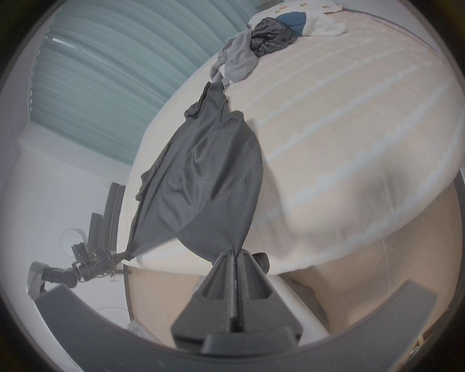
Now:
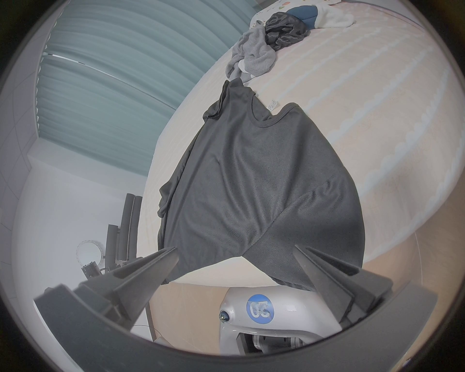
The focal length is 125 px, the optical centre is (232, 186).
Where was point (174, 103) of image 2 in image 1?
[166, 95]
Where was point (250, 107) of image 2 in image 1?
[220, 114]
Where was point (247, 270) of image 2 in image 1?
[194, 250]
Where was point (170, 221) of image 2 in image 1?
[145, 206]
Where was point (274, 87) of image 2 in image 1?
[243, 95]
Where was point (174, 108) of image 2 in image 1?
[166, 100]
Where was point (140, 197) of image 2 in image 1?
[124, 187]
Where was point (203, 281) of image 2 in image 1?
[164, 261]
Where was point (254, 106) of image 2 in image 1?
[222, 114]
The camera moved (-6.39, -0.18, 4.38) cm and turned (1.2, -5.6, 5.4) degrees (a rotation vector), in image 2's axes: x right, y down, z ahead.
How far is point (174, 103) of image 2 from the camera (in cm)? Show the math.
In image 1: (166, 95)
Lens distortion: too large to triangulate
Depth ≈ 134.3 cm
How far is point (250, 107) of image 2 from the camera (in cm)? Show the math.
In image 1: (220, 114)
Lens distortion: too large to triangulate
Depth ≈ 26.4 cm
